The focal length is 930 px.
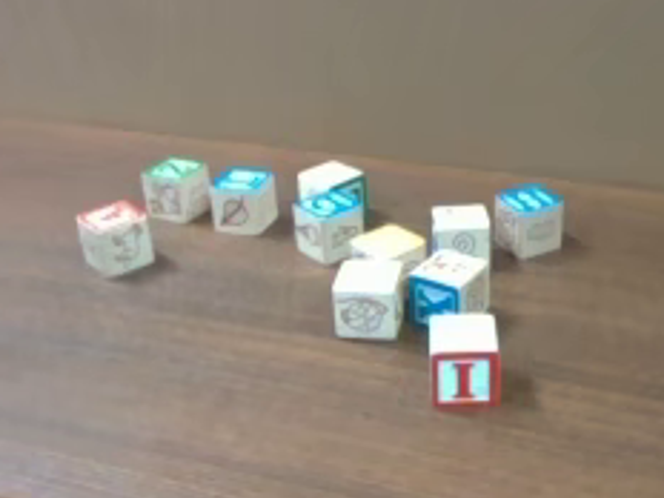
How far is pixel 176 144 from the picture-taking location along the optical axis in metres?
0.74

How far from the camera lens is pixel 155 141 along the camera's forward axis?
0.74m

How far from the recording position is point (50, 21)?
757 millimetres

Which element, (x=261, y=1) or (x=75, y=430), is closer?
(x=75, y=430)

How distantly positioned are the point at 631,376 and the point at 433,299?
0.335ft

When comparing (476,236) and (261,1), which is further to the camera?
(261,1)

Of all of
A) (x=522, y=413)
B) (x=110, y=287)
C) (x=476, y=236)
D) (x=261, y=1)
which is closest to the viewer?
(x=522, y=413)

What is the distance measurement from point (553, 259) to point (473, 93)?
15.8 cm

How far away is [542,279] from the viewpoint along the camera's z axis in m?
0.51

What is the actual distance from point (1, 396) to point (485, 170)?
0.35 metres

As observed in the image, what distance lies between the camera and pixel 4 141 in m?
0.76

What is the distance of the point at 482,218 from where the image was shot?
51.0cm

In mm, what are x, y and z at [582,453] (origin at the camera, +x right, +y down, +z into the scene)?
(104, 85, 375)

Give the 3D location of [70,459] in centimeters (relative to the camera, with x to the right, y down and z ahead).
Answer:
(-10.6, 8.7, 40.6)

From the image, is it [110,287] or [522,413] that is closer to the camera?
[522,413]

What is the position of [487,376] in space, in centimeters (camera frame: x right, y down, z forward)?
(6.9, 5.5, 40.0)

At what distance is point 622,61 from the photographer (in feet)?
1.89

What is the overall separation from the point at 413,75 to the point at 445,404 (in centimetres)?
30.0

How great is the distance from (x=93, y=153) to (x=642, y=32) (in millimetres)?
410

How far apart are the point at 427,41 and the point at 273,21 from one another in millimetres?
117

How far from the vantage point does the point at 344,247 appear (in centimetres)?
54.1

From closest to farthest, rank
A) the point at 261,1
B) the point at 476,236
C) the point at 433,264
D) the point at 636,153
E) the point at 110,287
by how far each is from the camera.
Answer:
the point at 433,264 → the point at 476,236 → the point at 110,287 → the point at 636,153 → the point at 261,1

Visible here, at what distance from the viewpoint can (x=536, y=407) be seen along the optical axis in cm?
40.5
